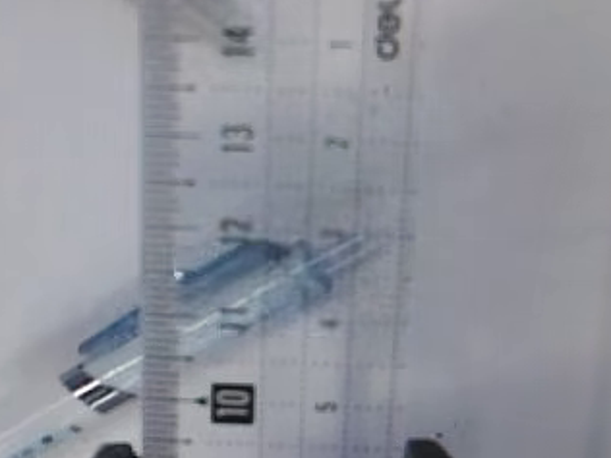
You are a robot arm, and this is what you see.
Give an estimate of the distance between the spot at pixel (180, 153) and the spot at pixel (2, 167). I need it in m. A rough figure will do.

0.09 metres

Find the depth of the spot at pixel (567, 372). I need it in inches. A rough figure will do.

7 inches

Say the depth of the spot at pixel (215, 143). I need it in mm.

107 millimetres

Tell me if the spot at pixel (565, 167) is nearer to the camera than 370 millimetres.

Yes

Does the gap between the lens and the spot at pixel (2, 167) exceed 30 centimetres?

No

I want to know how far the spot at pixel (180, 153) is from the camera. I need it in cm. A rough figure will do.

11 centimetres

